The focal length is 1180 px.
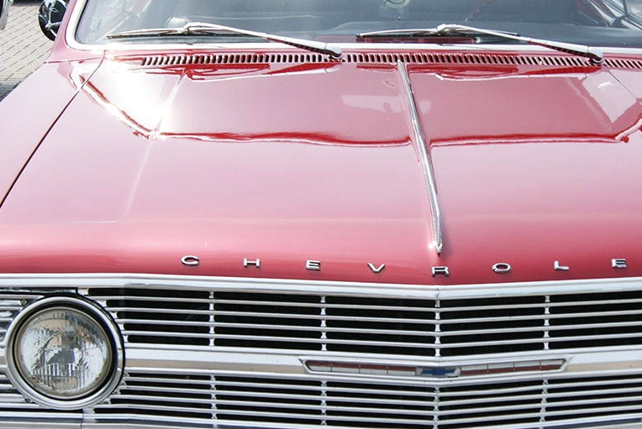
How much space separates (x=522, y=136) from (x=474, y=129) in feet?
0.39

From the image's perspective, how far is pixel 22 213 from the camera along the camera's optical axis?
7.91 feet

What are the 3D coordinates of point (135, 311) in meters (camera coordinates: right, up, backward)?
(-0.35, -0.18, -2.25)

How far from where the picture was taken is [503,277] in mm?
2160

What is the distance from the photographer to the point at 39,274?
2259mm

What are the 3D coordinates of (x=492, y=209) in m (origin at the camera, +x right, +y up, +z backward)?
(0.34, 0.01, -2.34)

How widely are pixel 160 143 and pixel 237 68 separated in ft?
1.99

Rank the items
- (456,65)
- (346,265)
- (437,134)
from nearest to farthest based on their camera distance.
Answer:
(346,265) < (437,134) < (456,65)

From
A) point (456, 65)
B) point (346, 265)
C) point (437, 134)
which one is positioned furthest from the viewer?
point (456, 65)

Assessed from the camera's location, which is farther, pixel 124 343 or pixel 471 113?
pixel 471 113

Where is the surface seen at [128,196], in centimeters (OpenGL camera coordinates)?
(-40, 4, -247)

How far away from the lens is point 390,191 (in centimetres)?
243

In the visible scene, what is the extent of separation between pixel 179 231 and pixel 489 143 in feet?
2.68

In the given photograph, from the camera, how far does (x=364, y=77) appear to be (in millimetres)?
3199

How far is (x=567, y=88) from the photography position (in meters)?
3.16

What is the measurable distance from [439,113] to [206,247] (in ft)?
2.95

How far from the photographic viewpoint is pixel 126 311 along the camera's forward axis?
2257 mm

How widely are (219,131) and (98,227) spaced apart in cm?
58

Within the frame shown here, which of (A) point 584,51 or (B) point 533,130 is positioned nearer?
(B) point 533,130

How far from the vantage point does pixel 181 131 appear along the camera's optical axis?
2.85 metres

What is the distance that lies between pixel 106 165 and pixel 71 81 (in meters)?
0.76

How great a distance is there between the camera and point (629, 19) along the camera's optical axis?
147 inches
